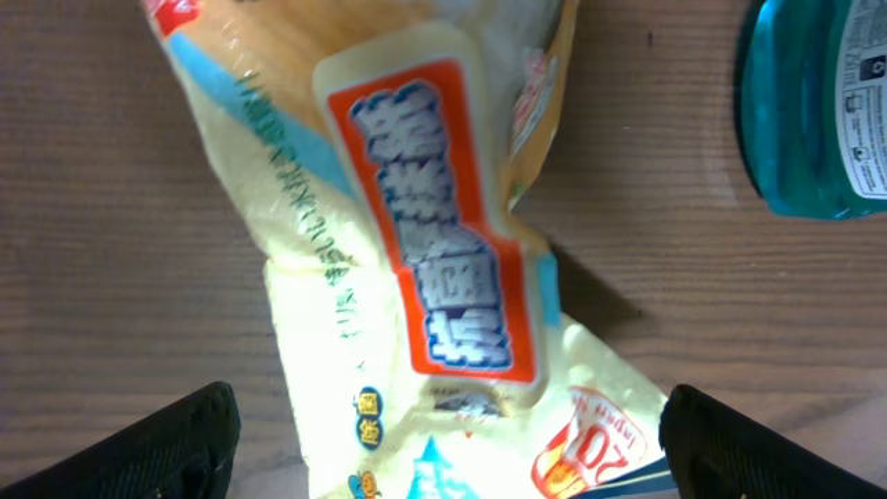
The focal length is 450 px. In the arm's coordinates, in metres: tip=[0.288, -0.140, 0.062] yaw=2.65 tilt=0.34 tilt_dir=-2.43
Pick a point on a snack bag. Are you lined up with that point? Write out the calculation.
Snack bag: at (377, 103)
Where the gripper would land: (429, 353)
Offset right in the image: about -0.013 m
Offset up in the image: about 0.066 m
Image right, in the arm's axes = (cos(yaw), sin(yaw)) = (cos(2.65), sin(2.65)) = (-0.882, 0.472)
Image up, in the arm's axes = (-sin(yaw), cos(yaw)) = (-0.472, -0.882)
Move = offset right * image right + offset up * image up = -0.013 * (-0.882, 0.472) + 0.066 * (-0.472, -0.882) = (-0.020, -0.064) m
Target = tip + move = (0.288, -0.140) + (-0.020, -0.064) = (0.268, -0.204) m
Length of the move = sqrt((-0.020)^2 + (-0.064)^2) = 0.067 m
Lined up (within 0.02 m)? 0.067 >= 0.02, so no
